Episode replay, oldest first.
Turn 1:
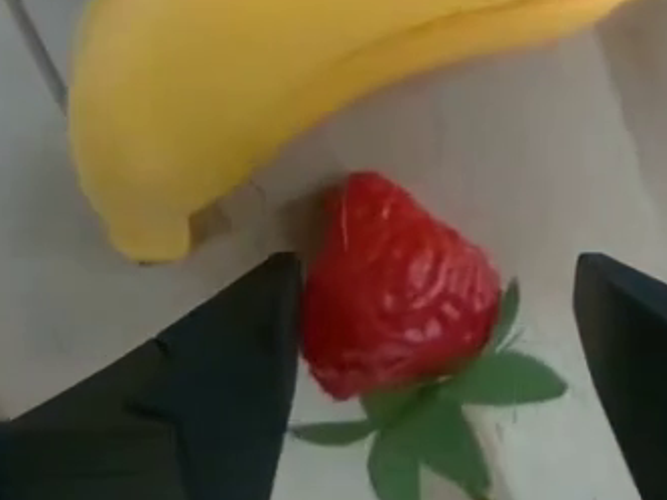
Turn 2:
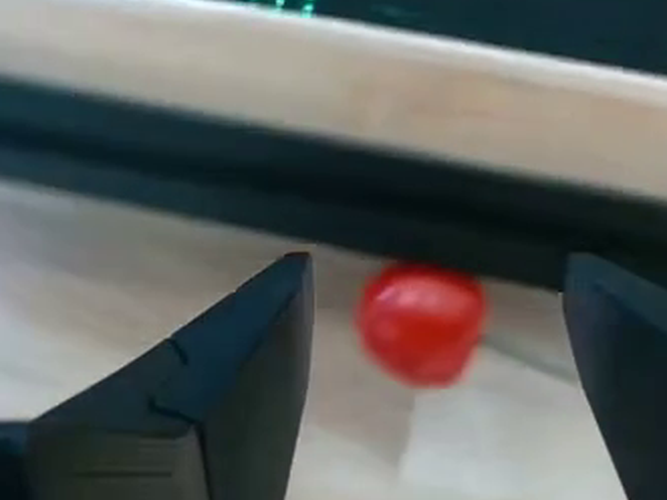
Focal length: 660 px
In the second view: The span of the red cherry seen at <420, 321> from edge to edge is 1 inch.
